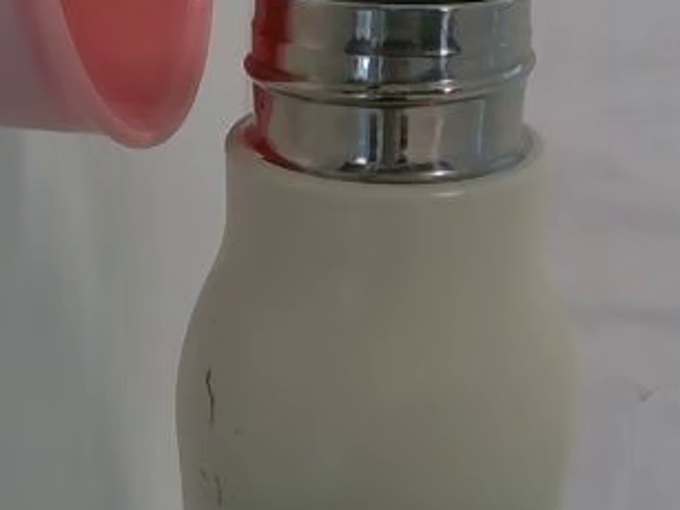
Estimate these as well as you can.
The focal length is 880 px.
Operator: For this image, determine the depth of the thermos at pixel (x=379, y=395).
Robot: 4.8 inches
Operator: What depth would a depth sensor at the camera report for the surface at (x=58, y=92)?
Robot: 4.7 inches
Operator: Which lies at a shorter distance from the camera: the surface at (x=344, y=213) or the surface at (x=3, y=182)?
Robot: the surface at (x=344, y=213)
Operator: Camera-to-surface at (x=346, y=260) range?
Robot: 4.7 inches
Operator: As seen in the photo, which lies farther from the camera: the surface at (x=3, y=242) or the surface at (x=280, y=442)?
Robot: the surface at (x=3, y=242)
Operator: I need to know if the surface at (x=80, y=502) is closer than 6 inches to the camera. (Y/N)
Robot: N
